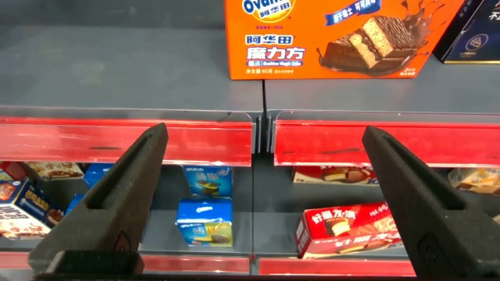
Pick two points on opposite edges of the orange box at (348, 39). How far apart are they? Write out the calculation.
Real size ≈ 17.5 cm
Opposite edges: (226, 39), (439, 39)
Size in pixels = 439 − 226 = 213 px
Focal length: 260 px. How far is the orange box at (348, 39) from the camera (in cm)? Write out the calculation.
Distance = focal length × real size / size in pixels = 260 × 17.5 / 213 = 21.4 cm
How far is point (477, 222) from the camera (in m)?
0.072
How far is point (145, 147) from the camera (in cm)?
10.1
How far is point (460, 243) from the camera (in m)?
0.066
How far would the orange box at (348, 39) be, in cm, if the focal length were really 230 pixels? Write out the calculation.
Distance = focal length × real size / size in pixels = 230 × 17.5 / 213 = 18.9 cm
